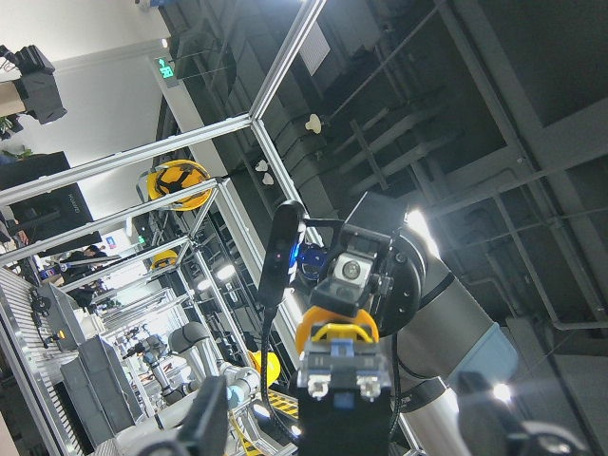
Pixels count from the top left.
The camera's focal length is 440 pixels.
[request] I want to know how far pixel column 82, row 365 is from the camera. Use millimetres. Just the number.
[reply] 1597
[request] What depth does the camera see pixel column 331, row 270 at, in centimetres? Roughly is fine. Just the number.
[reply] 29
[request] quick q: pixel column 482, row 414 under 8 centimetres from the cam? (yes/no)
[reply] no
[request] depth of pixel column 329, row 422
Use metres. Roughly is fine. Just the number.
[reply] 0.24
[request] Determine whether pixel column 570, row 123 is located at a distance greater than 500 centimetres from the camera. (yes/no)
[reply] no
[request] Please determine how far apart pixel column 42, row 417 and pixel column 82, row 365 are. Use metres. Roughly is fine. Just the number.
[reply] 0.25
